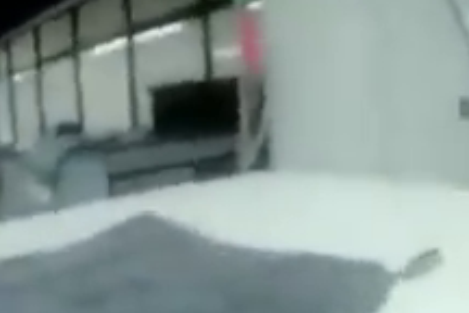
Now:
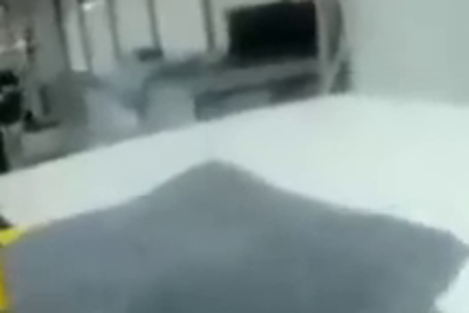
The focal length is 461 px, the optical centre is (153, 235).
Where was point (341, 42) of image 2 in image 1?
[264, 118]
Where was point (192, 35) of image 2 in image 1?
[115, 111]
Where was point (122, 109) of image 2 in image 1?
[37, 184]
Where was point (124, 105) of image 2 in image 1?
[39, 180]
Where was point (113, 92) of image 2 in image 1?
[30, 166]
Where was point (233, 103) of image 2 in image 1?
[149, 180]
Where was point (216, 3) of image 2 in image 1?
[141, 79]
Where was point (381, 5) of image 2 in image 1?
[306, 81]
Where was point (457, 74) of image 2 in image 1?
[381, 150]
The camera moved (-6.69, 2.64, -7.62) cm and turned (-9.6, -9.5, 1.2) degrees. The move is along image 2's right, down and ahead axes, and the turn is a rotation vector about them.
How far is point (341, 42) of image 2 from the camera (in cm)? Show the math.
Match in image 1: (264, 118)
Lens distortion: too large to triangulate
Depth by eye ≈ 235.7 cm
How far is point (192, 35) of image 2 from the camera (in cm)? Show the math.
Match in image 1: (115, 111)
Lens distortion: too large to triangulate
Depth by eye ≈ 427.2 cm
